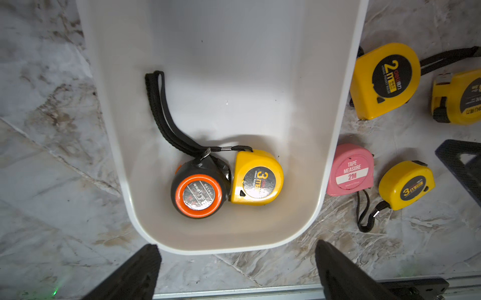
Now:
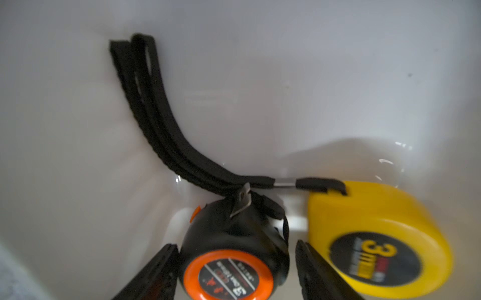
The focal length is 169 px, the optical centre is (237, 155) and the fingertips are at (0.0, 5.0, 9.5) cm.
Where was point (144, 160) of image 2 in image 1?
[153, 142]
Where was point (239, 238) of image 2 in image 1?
[204, 170]
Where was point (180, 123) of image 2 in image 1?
[173, 118]
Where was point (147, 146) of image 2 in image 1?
[156, 133]
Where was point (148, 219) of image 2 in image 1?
[152, 170]
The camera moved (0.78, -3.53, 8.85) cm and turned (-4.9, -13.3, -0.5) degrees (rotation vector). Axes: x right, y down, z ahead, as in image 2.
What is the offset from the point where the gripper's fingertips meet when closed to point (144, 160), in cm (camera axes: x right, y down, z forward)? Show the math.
Same point in image 1: (153, 142)
Lens distortion: small
Without the rotation = (153, 142) rotated by (4.9, 13.3, 0.5) degrees = (197, 128)
Shift in x = 197 - 144 = 53 px
Pixels from centre = 197 - 237 = -40 px
Depth = (focal length * move right - pixels from centre * move ahead) / shift = (169 * 0.78 - (-40) * 8.85) / 53 = (131.82 - (-354)) / 53 = 485.82 / 53 = 9.2 cm
Right of the camera = (x - centre x) * depth / focal length = (144 - 237) * 9.2 / 169 = -5.1 cm
Down from the camera = (y - centre y) * depth / focal length = (160 - 155) * 9.2 / 169 = 0.3 cm
From the fingertips = (right, down, depth) - fingertips = (-5.1, 0.3, 9.2) - (0.0, 5.0, 9.5) = (-5.1, -4.7, -0.3) cm
If I closed now, would that point be between the fingertips? no
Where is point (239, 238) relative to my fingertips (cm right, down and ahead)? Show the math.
Same point in image 1: (204, 170)
Lens distortion: small
Without the rotation = (204, 170) rotated by (4.9, 13.3, 0.5) degrees = (244, 155)
Shift in y = 155 - 238 = -83 px
Pixels from centre = 155 - 155 = 0 px
Depth = (focal length * move down - pixels from centre * move ahead) / shift = (169 * (-3.53) - 0 * 8.85) / (-83) = (-596.57 - 0) / (-83) = -596.57 / (-83) = 7.2 cm
Right of the camera: about 0.1 cm
Down from the camera: about 3.3 cm
From the fingertips = (right, down, depth) - fingertips = (0.1, 3.3, 7.2) - (0.0, 5.0, 9.5) = (0.1, -1.7, -2.3) cm
If I closed now, would that point be between the fingertips? no
